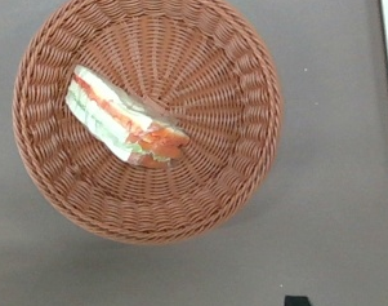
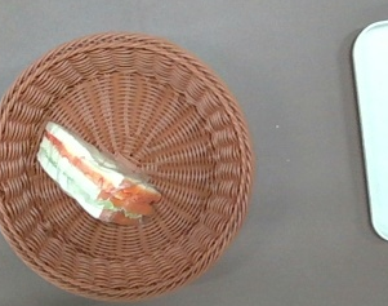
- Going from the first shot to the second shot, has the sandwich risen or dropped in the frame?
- dropped
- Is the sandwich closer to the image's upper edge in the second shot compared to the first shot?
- no
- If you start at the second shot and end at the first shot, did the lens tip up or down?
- down
